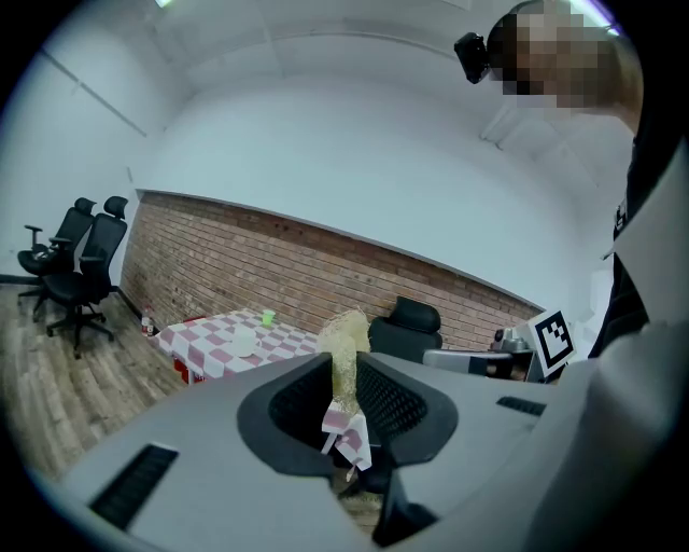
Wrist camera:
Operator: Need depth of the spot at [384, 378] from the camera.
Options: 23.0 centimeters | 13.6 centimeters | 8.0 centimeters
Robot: 8.0 centimeters
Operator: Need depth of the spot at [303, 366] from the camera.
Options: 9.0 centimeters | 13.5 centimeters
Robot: 9.0 centimeters
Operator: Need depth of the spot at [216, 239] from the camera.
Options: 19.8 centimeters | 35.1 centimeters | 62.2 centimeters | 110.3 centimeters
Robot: 110.3 centimeters
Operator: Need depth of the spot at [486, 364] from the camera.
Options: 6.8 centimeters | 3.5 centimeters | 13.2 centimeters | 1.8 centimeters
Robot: 13.2 centimeters
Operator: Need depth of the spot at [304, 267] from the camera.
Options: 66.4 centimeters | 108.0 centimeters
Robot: 108.0 centimeters
